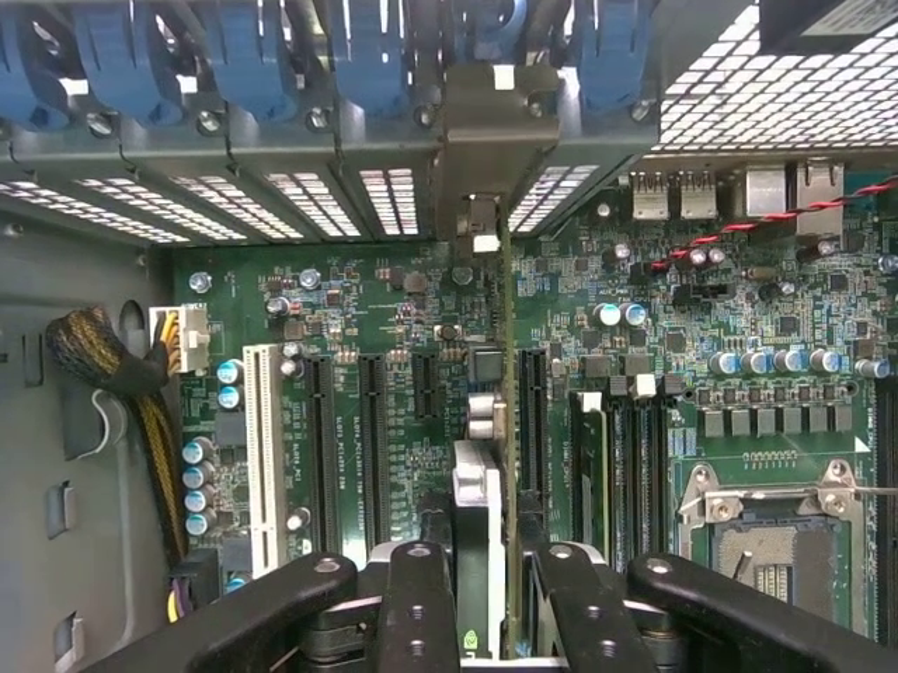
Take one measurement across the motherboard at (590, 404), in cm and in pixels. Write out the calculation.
Real size ≈ 27.9 cm
Edges: (181, 386), (882, 418)
Size in the image = √((882 − 181)² + (418 − 386)²) = 702 px
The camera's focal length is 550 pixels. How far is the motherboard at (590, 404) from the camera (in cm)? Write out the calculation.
Depth = focal length × real size ÷ size in the image = 550 × 27.9 ÷ 702 = 21.9 cm
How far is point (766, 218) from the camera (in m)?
0.173
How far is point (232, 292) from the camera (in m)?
0.212
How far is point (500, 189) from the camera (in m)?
0.134
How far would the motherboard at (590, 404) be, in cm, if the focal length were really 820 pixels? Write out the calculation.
Depth = focal length × real size ÷ size in the image = 820 × 27.9 ÷ 702 = 32.6 cm
